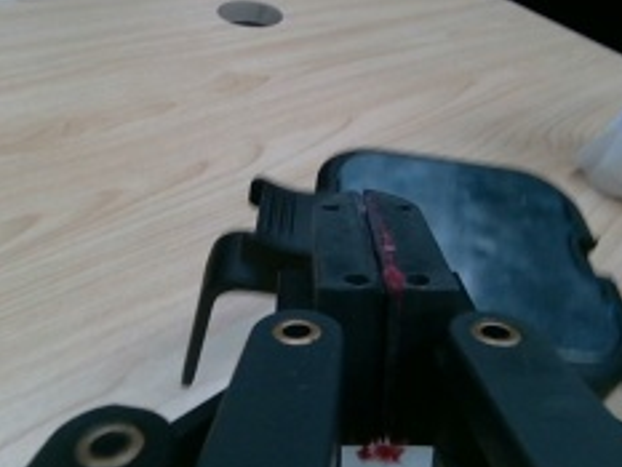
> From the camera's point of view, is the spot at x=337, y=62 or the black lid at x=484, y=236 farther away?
the spot at x=337, y=62
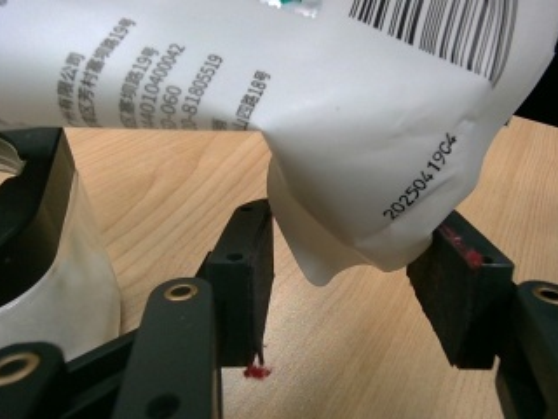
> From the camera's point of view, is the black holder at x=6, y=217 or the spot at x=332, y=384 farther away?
the spot at x=332, y=384
